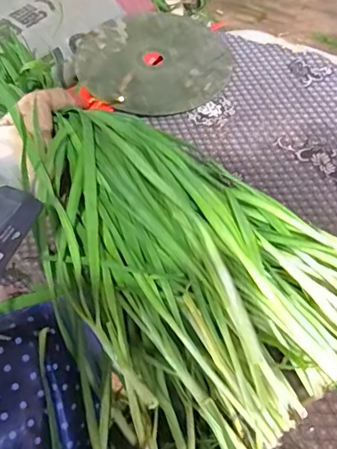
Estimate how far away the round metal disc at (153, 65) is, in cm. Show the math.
Edge pixels: (73, 62), (233, 62)
Real size: about 21.7 cm
Apparent size = 233 - 73 = 160 px
Focal length: about 450 px
Distance = focal length * real size / apparent size = 450 * 21.7 / 160 = 61.0 cm
